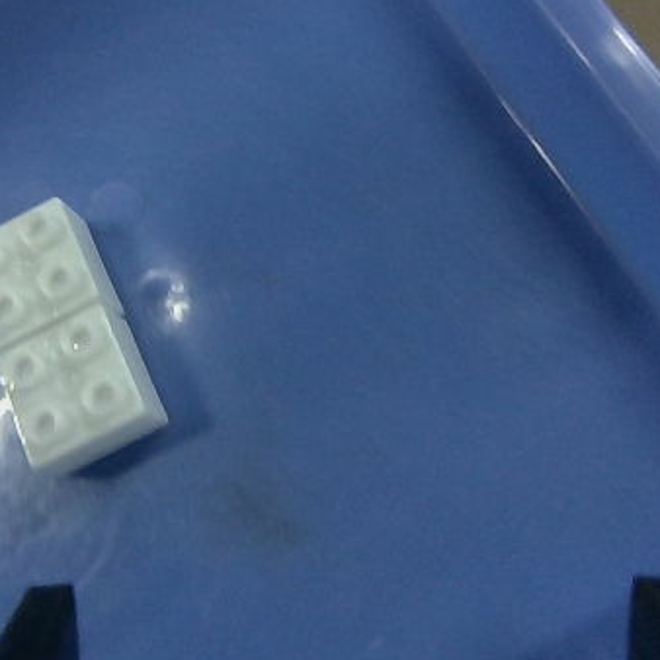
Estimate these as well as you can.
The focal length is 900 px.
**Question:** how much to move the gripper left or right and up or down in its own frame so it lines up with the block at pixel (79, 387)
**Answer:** left by 2.5 inches, up by 1.0 inches

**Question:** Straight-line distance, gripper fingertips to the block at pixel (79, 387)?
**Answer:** 3.7 inches

